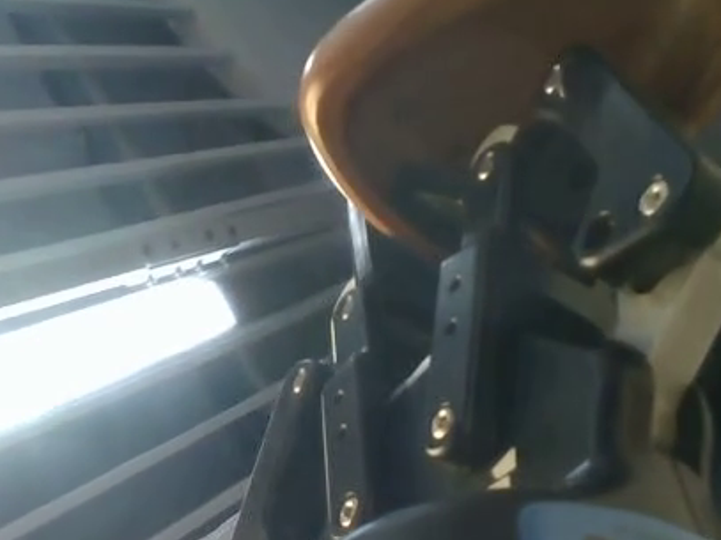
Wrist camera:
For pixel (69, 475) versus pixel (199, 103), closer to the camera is pixel (69, 475).
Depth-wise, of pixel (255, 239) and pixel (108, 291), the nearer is pixel (108, 291).
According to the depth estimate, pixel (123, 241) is 2.30 m from the camera.
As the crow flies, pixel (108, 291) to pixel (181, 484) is 0.46 m.
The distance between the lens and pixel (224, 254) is 2.58 m.
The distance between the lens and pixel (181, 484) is 2.33 m.
